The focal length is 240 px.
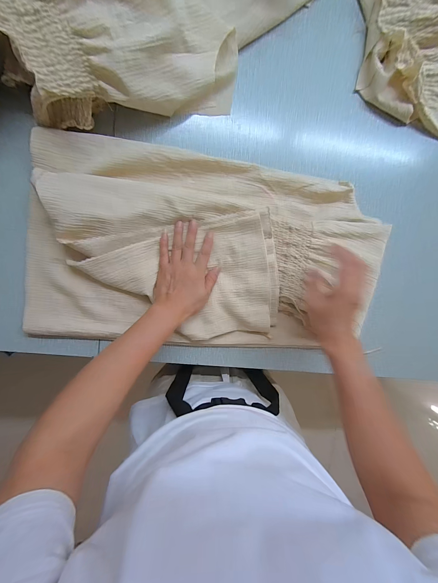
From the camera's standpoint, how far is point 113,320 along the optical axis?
467mm

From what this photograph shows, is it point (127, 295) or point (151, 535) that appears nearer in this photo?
point (151, 535)

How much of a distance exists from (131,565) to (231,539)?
7.2cm

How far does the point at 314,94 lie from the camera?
0.473m

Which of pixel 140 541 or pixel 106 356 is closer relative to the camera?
pixel 140 541

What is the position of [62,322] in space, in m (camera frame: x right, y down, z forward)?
(-0.285, 0.056, 0.444)

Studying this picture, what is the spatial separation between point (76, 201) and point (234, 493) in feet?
1.457

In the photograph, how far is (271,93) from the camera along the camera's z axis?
46.3 cm

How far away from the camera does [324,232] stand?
468 millimetres

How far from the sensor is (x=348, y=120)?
48.1 cm

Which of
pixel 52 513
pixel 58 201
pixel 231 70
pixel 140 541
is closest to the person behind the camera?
pixel 140 541

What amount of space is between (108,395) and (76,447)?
0.191ft

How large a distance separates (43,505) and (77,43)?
1.776 feet

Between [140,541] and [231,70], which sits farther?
[231,70]

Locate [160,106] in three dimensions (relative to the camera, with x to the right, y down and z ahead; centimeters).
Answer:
(-9.7, -31.0, 40.7)

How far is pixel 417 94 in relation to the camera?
44.9 centimetres

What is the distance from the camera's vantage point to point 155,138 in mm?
447

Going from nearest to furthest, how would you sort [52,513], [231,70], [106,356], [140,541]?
[140,541] < [52,513] < [106,356] < [231,70]

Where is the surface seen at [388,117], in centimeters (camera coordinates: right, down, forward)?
(34.1, -34.9, 48.9)

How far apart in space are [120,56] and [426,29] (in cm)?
53.1

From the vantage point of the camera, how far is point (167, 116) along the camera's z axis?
44.6 centimetres

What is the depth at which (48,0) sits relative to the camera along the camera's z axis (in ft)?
1.050

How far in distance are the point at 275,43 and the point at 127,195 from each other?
0.396 meters
